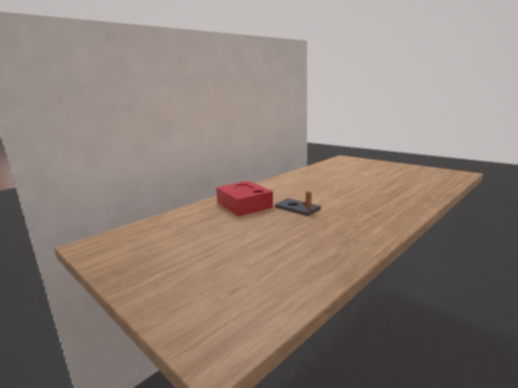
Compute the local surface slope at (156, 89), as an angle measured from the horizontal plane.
90°
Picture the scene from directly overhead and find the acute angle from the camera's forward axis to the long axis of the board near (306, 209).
48°
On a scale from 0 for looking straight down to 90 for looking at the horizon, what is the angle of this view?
72°
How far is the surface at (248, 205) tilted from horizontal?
90°
